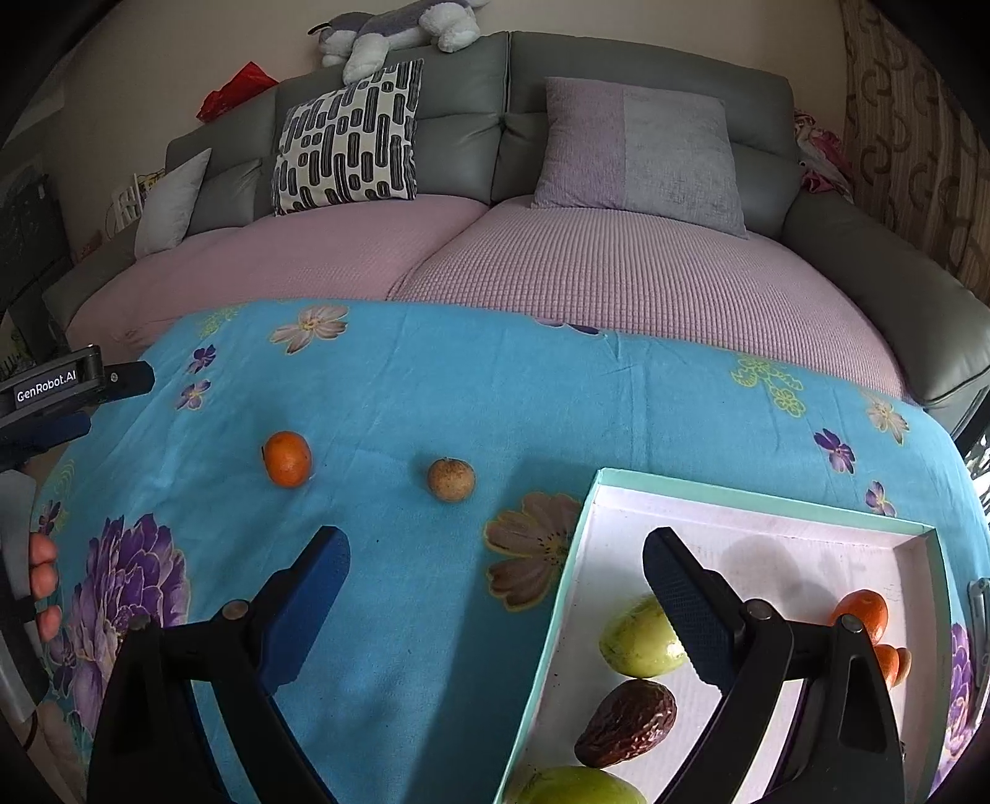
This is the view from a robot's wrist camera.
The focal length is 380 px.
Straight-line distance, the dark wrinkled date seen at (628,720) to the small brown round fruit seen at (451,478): 6 inches.
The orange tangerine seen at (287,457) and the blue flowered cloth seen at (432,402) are 4 inches apart.
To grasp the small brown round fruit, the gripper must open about 1 inch.
